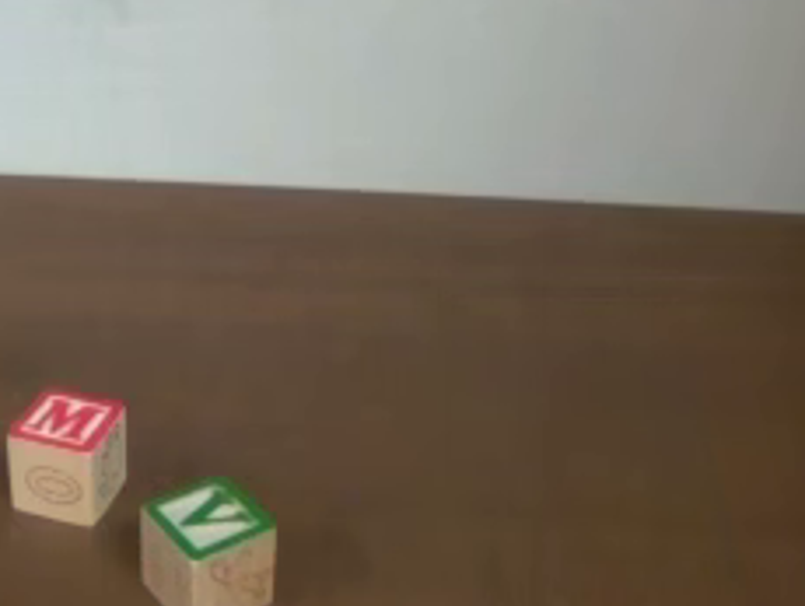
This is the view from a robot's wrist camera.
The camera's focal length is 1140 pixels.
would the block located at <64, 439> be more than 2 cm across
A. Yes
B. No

A.

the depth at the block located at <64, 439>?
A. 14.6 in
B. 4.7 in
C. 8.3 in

A.

